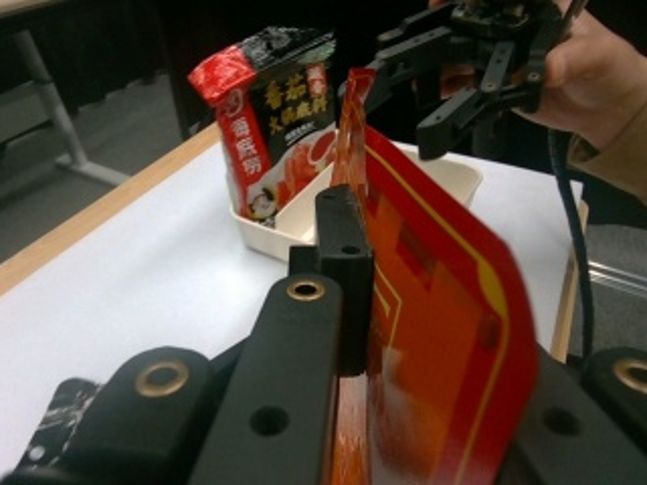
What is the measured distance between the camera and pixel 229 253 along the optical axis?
493 millimetres

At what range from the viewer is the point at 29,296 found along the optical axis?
454mm

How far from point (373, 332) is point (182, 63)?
1.622 m

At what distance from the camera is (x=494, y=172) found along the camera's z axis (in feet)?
1.950

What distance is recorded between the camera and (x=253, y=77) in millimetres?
387

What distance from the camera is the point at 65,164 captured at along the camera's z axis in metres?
1.895

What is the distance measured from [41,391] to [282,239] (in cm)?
24.5

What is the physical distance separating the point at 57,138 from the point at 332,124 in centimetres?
214.7

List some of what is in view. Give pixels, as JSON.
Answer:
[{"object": "film", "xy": [421, 304]}]

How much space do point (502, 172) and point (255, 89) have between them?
361 mm

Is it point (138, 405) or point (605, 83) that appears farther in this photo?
point (605, 83)

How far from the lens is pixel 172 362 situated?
6.2cm

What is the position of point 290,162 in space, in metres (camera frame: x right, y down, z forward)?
(-0.035, -0.084, 0.463)

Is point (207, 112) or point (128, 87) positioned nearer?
point (207, 112)

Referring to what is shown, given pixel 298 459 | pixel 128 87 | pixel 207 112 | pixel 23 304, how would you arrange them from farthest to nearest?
pixel 128 87, pixel 207 112, pixel 23 304, pixel 298 459

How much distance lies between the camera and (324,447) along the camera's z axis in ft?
0.157

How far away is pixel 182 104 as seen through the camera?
5.233ft

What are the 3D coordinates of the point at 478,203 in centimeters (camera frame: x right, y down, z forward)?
(19.2, -4.9, 54.4)
